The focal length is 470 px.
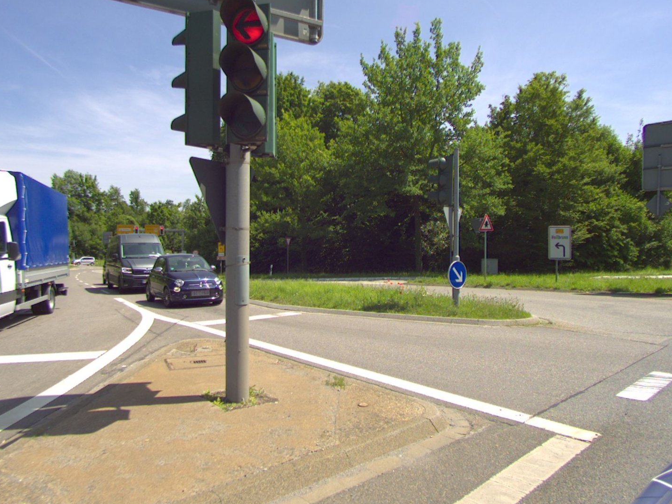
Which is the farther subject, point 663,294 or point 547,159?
point 547,159

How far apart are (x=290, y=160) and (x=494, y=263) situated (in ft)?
55.0

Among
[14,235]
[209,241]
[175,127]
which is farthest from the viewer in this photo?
[209,241]

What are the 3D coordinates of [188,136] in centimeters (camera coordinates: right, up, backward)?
(-126, 95, -389)

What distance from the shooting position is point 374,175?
3115 centimetres

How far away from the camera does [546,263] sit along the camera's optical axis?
34.9 m

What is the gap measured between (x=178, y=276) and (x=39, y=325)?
3.81 metres

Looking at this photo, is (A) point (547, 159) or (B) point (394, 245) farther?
(B) point (394, 245)

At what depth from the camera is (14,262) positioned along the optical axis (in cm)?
898

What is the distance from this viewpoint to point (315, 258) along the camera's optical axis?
42.8 meters

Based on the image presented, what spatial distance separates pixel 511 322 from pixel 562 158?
27.5 m

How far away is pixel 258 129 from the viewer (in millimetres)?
3849

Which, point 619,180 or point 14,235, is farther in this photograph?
point 619,180

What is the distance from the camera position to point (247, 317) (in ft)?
34.0

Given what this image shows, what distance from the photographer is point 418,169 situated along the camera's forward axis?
30.0 meters

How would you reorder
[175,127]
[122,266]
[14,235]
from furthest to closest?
[122,266], [14,235], [175,127]

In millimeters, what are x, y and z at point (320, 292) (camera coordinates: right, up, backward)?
(-457, -1124, -13574)

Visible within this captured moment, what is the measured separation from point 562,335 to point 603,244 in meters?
31.7

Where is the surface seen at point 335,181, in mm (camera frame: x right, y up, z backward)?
(-87, 5031, -34784)

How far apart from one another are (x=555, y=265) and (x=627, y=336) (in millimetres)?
28387

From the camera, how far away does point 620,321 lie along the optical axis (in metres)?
10.0

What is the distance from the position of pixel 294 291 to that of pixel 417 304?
4.61 meters

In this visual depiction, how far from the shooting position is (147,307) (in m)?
12.6
